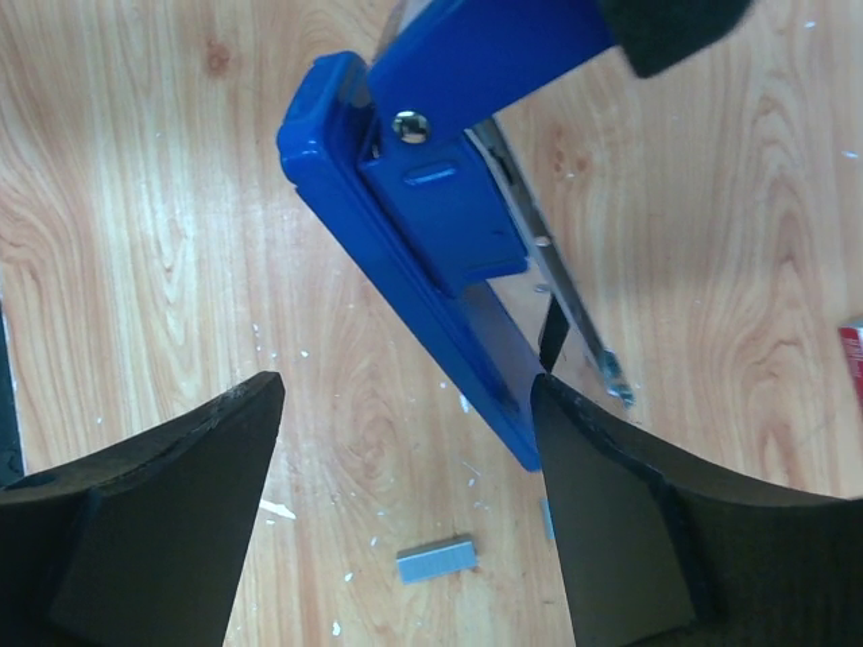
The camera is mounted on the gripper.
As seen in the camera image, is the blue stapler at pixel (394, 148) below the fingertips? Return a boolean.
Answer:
false
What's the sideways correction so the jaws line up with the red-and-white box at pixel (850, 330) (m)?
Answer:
0.21 metres to the right
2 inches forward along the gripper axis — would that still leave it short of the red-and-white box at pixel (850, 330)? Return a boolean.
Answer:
true
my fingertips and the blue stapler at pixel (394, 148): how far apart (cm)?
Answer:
8 centimetres
